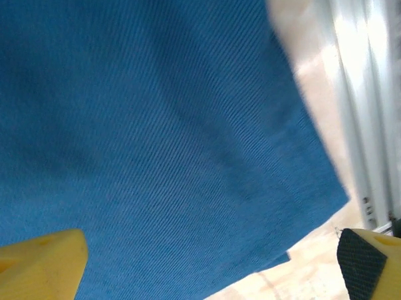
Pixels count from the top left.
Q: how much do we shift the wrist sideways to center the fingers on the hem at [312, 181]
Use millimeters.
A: Right: 55mm
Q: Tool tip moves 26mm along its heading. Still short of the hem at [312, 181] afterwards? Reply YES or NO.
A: YES
